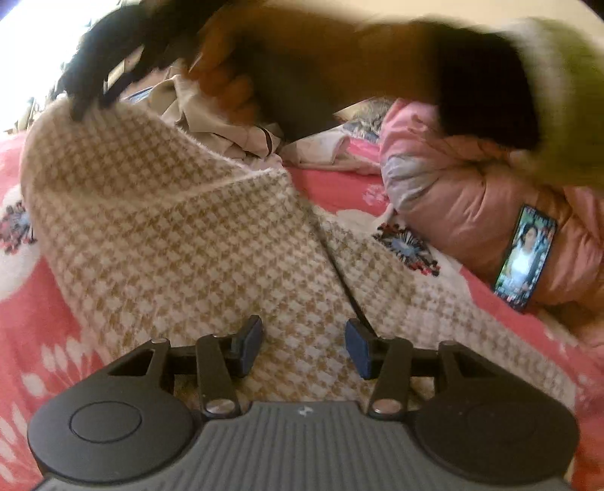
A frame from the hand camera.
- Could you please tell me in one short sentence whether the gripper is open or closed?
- The gripper is open.
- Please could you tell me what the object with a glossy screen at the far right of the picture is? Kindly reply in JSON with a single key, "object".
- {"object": "phone"}
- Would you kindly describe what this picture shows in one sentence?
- A brown and cream checked garment or cloth is spread in front of a gripper on a red floral cover, with another black hand-held device and a blurred arm above it, and a pink puffy item and a lit phone to the right.
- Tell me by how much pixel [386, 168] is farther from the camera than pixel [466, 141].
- 8.0 cm
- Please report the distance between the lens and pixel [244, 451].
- 4.6 cm
